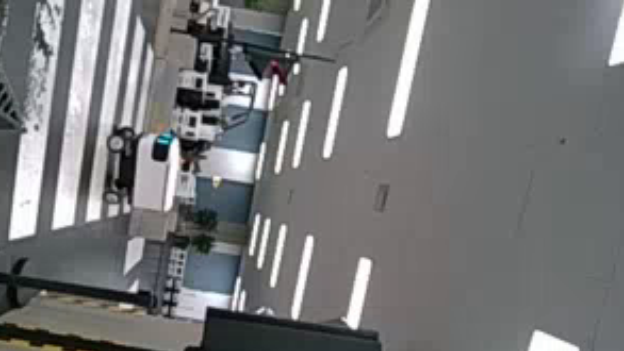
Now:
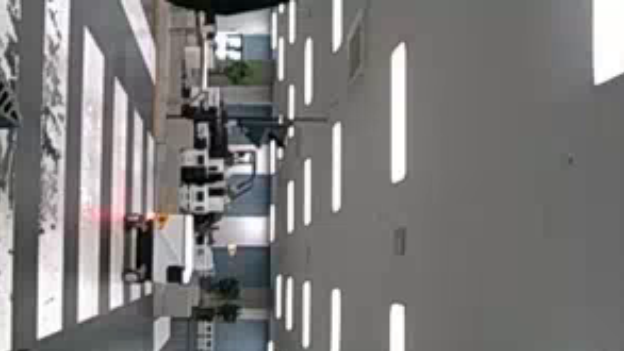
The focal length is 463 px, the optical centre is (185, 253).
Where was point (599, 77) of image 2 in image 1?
[615, 58]
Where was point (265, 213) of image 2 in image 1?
[255, 150]
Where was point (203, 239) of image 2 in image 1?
[189, 166]
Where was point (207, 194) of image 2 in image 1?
[200, 121]
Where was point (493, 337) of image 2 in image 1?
[447, 300]
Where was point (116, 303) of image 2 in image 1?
[92, 216]
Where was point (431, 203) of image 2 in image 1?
[419, 163]
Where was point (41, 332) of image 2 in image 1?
[13, 233]
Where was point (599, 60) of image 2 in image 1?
[620, 40]
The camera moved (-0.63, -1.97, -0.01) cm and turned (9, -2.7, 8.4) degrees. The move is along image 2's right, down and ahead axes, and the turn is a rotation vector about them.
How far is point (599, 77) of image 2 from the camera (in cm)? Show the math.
Same point in image 1: (615, 58)
Lens distortion: small
Without the rotation = (615, 58) rotated by (-9, 2.7, -8.4) degrees = (601, 73)
Shift in y = 73 − 77 = -4 px, too small to triangulate
Depth by eye ≈ 202.4 cm
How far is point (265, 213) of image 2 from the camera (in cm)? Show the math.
Same point in image 1: (255, 150)
Lens distortion: small
Without the rotation = (255, 150) rotated by (-9, 2.7, -8.4) degrees = (265, 213)
Shift in x = 265 − 265 = 0 px, too small to triangulate
Depth by eye ≈ 1198.9 cm
